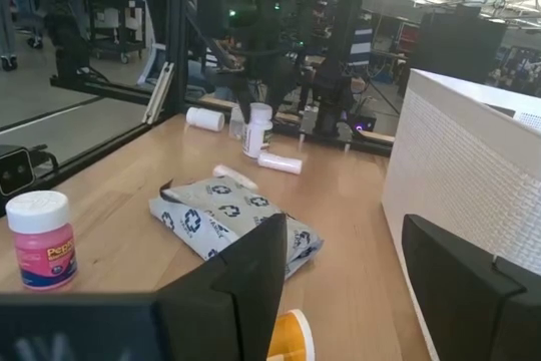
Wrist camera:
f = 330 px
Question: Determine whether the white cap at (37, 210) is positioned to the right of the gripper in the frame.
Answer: No.

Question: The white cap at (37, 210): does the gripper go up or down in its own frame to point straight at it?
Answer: down

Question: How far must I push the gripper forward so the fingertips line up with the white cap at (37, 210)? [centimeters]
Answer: 13.1

